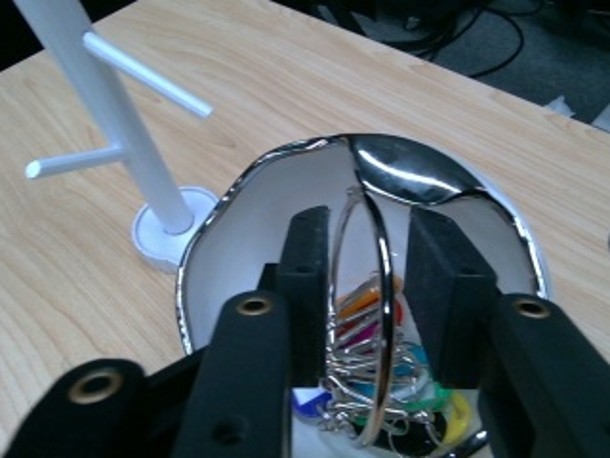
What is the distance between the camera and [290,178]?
0.567 feet

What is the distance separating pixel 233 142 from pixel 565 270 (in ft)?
0.81

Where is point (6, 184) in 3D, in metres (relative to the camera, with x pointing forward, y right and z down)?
(0.336, -0.230, -0.035)

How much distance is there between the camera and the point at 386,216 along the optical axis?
11.8cm

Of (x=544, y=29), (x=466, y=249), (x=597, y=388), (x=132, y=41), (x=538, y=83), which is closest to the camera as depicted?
(x=597, y=388)

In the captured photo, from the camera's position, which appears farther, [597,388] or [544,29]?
[544,29]

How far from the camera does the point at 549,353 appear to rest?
58 millimetres

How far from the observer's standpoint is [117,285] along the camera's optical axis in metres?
0.27

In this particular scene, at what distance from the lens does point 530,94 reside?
50.02 inches

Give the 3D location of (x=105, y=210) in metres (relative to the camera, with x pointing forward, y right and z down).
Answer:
(0.305, -0.141, -0.013)

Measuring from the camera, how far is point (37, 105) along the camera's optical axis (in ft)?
1.28

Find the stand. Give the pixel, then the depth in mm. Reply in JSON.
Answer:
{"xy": [111, 115], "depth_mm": 195}

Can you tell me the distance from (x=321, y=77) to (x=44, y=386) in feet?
0.98

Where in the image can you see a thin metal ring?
[365,315]

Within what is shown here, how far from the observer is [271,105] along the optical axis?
350 mm

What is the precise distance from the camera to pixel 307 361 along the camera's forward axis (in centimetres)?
8.1

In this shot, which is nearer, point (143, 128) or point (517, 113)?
point (143, 128)

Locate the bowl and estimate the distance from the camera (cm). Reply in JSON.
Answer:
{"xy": [246, 220], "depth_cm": 18.0}

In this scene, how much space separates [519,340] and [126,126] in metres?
0.19

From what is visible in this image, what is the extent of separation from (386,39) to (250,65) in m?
1.29
